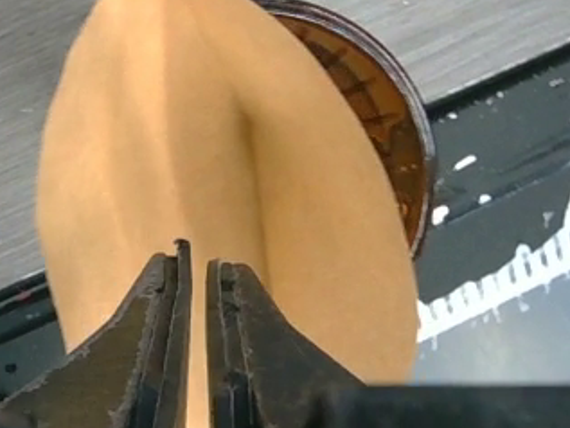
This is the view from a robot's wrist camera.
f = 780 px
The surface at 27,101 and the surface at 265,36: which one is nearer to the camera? the surface at 265,36
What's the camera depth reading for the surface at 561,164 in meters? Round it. 0.48m
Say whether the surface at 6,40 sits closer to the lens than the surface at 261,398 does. no
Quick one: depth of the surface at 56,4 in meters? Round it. 0.37m
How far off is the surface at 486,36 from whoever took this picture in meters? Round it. 0.44m
